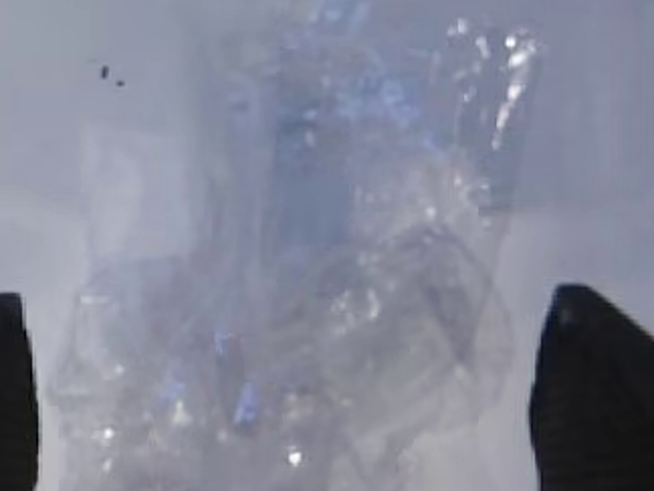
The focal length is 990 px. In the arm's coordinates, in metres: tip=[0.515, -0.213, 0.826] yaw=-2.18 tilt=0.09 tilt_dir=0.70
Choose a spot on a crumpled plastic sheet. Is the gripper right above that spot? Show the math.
Crumpled plastic sheet: pixel (285, 310)
Going straight down, the gripper lands at: (294, 185)
Gap right in the picture ≈ -0.001 m
Gap up in the picture ≈ -0.021 m
Picture right, in the arm's axes = (cos(yaw), sin(yaw)) = (cos(-2.18), sin(-2.18)) = (-0.572, -0.820)
Picture up, in the arm's axes = (-sin(yaw), cos(yaw)) = (0.820, -0.572)
Move = gap right × picture right + gap up × picture up = -0.001 × (-0.572, -0.820) + (-0.021) × (0.820, -0.572) = (-0.017, 0.013) m
Target = tip + move = (0.515, -0.213) + (-0.017, 0.013) = (0.498, -0.200) m
Distance to move = √((-0.017)² + 0.013²) = 0.021 m
Lined up (within 0.02 m)? 0.021 ≥ 0.02, so no
